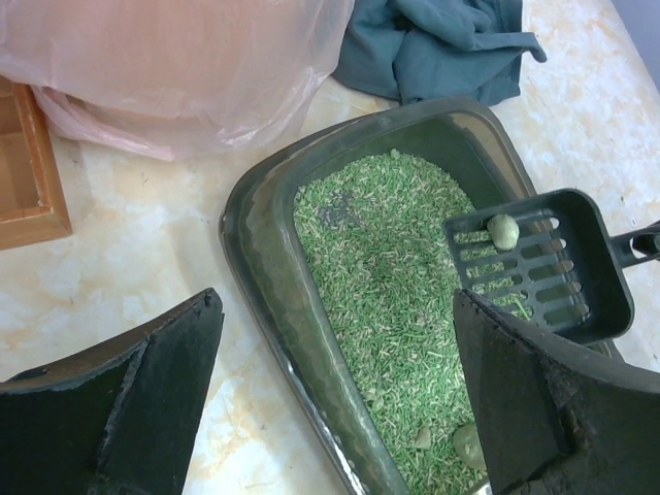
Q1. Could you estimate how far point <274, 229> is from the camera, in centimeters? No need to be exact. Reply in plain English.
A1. From where the picture was taken, point <274, 229> is about 24 centimeters away.

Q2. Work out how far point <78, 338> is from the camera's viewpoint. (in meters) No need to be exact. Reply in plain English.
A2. Looking through the camera, point <78, 338> is about 0.28 meters away.

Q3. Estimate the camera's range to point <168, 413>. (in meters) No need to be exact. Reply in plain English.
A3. The distance from the camera to point <168, 413> is 0.10 meters.

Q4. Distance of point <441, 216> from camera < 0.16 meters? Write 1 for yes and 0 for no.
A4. 0

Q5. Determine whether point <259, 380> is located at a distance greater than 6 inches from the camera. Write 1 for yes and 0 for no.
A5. 1

